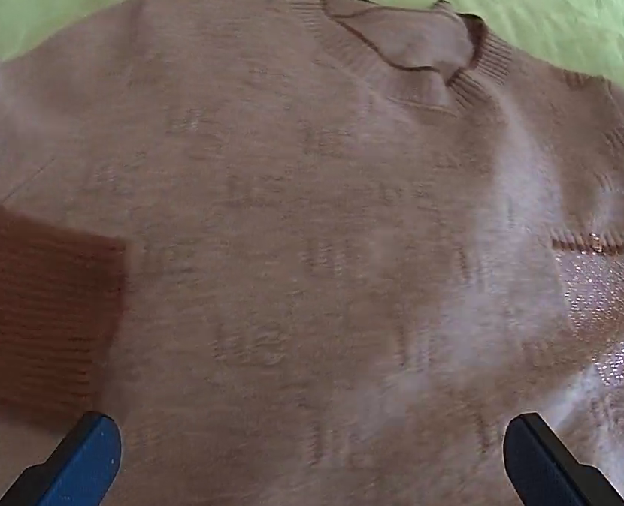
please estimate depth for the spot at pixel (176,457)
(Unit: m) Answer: 0.134 metres
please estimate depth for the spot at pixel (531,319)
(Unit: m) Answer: 0.191 metres
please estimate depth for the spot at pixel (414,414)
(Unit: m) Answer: 0.157 metres
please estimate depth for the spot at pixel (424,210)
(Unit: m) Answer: 0.205 metres
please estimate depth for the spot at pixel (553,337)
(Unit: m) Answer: 0.188 metres
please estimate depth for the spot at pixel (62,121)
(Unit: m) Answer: 0.207 metres
